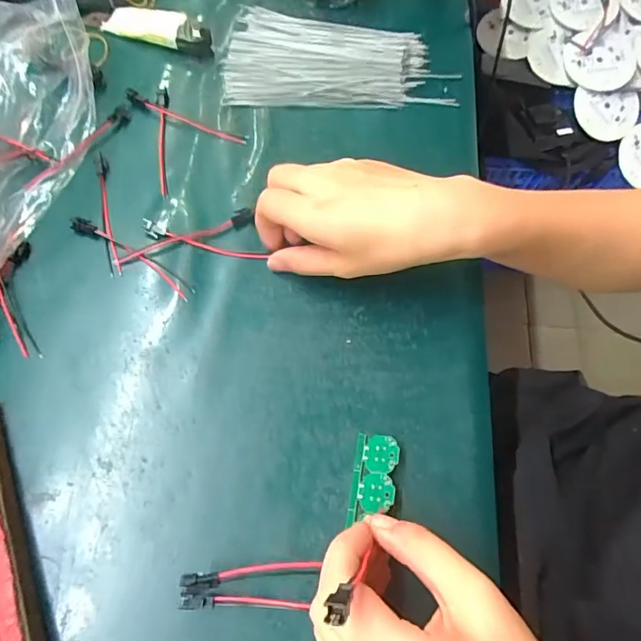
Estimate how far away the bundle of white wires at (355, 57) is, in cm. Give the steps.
Edges: (221, 71), (460, 76)
Actual span ≈ 20.4 cm
Span in the image = √((460 − 221)² + (76 − 71)²) = 239 px
Focal length ≈ 480 px
Depth = focal length × actual span ÷ span in the image = 480 × 20.4 ÷ 239 = 41.0 cm
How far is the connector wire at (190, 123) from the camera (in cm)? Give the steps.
Edges: (126, 93), (245, 144)
Actual span ≈ 10.1 cm
Span in the image = √((245 − 126)² + (144 − 93)²) = 129 px
Depth = focal length × actual span ÷ span in the image = 480 × 10.1 ÷ 129 = 37.6 cm
